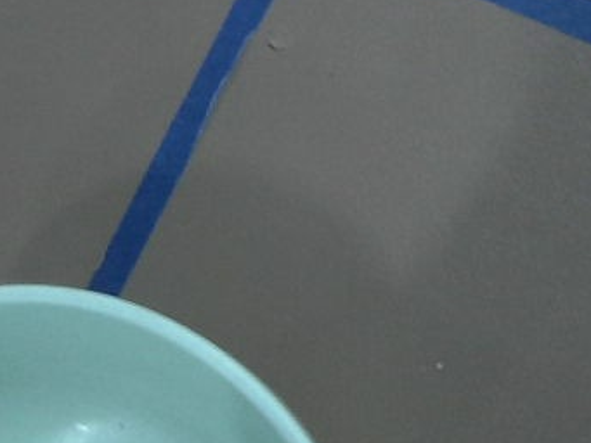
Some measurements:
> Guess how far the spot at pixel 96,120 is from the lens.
approx. 0.228 m
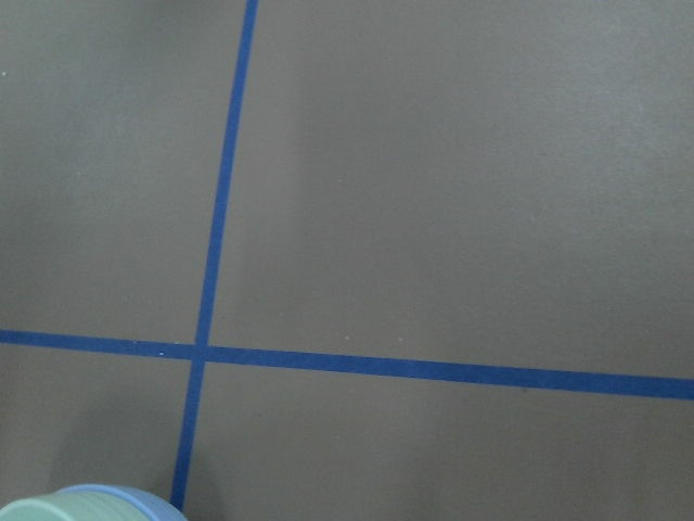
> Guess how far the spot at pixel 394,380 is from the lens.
approx. 0.288 m
